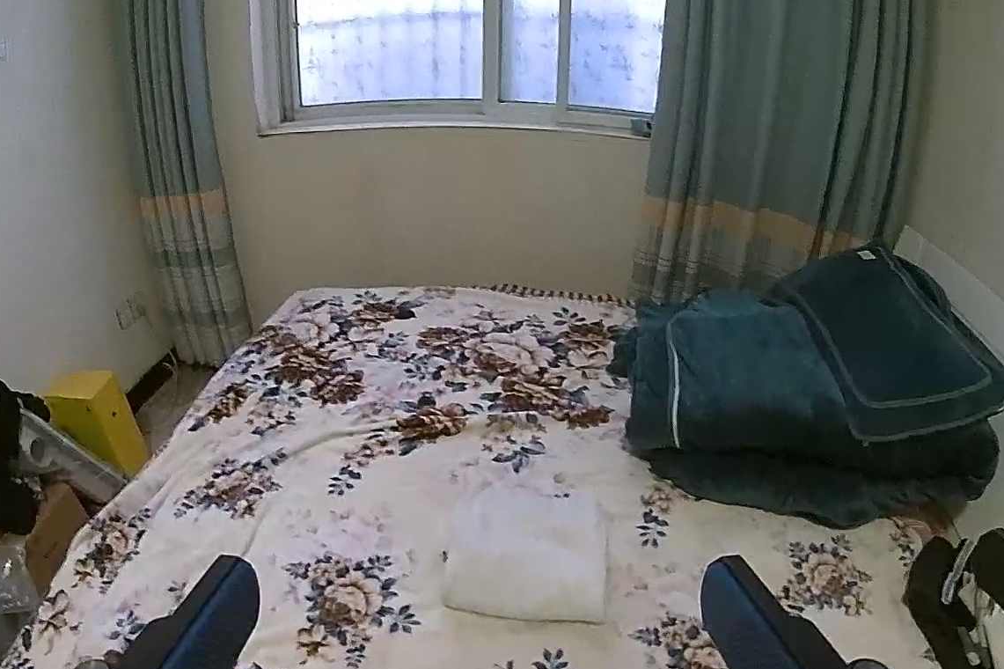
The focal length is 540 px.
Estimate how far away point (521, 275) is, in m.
1.690
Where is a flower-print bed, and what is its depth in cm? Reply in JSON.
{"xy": [385, 437], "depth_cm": 99.6}
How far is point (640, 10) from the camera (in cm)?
128.2
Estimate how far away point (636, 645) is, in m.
0.636
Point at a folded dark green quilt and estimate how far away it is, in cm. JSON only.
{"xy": [816, 401], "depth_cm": 76.6}
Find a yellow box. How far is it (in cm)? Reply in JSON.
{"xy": [95, 419], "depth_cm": 134.9}
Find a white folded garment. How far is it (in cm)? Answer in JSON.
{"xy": [528, 553], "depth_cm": 76.2}
